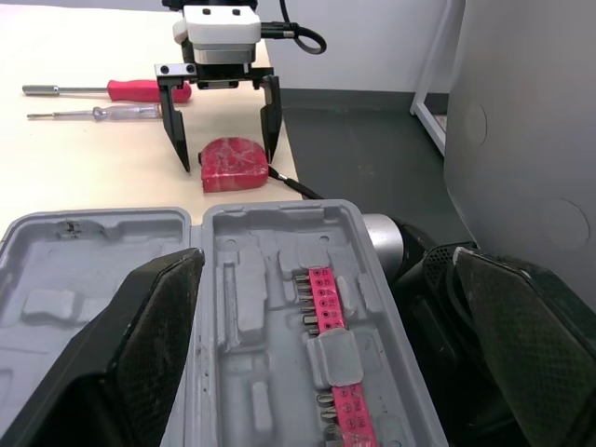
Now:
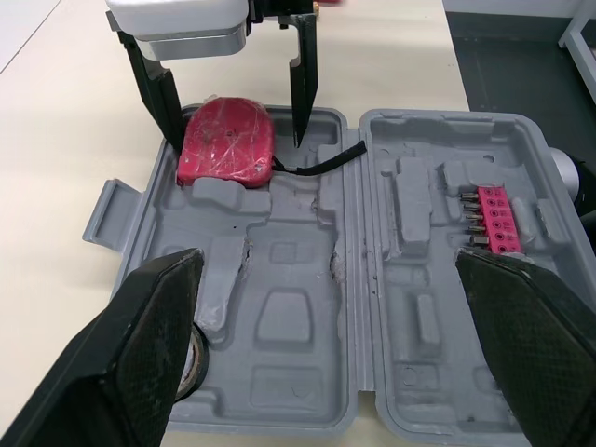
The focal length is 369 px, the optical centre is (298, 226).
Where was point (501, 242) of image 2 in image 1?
[327, 319]
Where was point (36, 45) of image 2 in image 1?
out of view
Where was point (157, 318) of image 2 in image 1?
on the gripper
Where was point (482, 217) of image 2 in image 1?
[312, 297]
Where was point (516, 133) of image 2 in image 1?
[342, 216]
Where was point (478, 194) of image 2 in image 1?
[308, 275]
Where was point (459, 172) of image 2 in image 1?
[292, 258]
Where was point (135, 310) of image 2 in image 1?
on the gripper
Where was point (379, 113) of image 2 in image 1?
[221, 208]
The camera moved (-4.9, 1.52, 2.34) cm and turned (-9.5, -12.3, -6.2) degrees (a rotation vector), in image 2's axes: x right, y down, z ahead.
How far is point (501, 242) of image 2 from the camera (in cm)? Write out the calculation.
Match in image 1: (327, 319)
Lens distortion: small
Corrected for the turn = (327, 319) rotated by (9.5, 12.3, 6.2) degrees = (400, 265)
Disparity in x = 400 − 501 = -101 px
Pixels from centre = 400 − 298 = 102 px
Depth = (focal length × move right − pixels from centre × move ahead) / disparity = (369 × (-4.9) − 102 × 2.34) / (-101) = (-1808.1 − 238.68) / (-101) = -2046.78 / (-101) = 20.3 cm
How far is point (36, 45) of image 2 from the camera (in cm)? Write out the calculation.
Match in image 1: out of view, so can't triangulate
Estimated depth ≈ 33.7 cm
